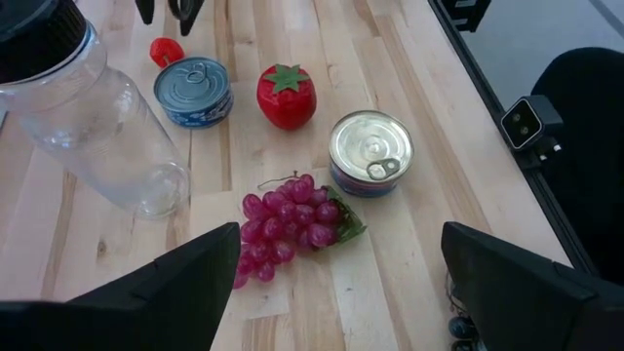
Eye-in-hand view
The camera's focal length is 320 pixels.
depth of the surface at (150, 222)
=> 31.5 centimetres
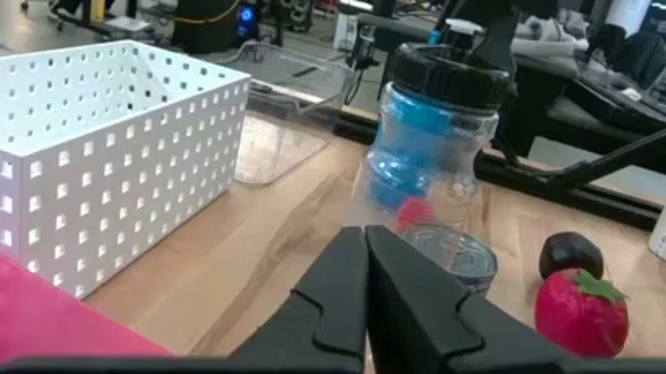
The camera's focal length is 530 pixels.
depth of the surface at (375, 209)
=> 31.7 centimetres
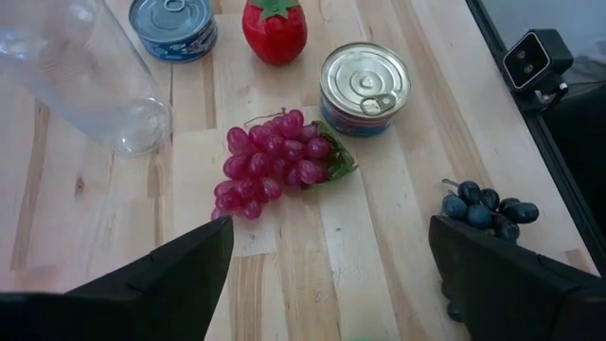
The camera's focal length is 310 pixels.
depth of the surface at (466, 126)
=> 31.5 centimetres
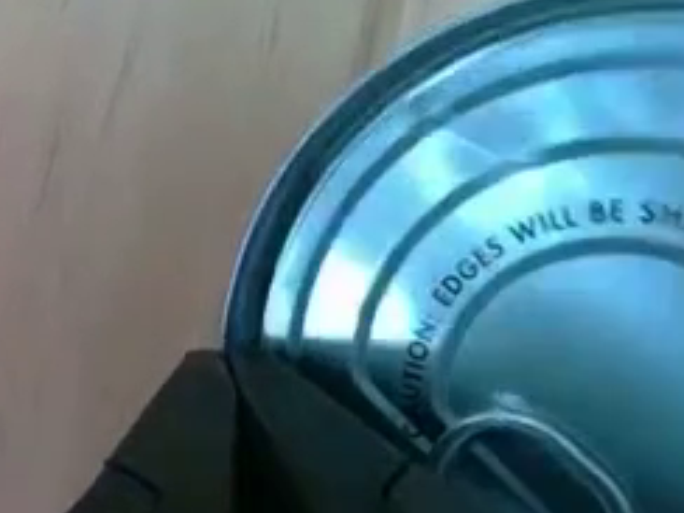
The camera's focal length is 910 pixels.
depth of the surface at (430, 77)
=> 11.4 centimetres
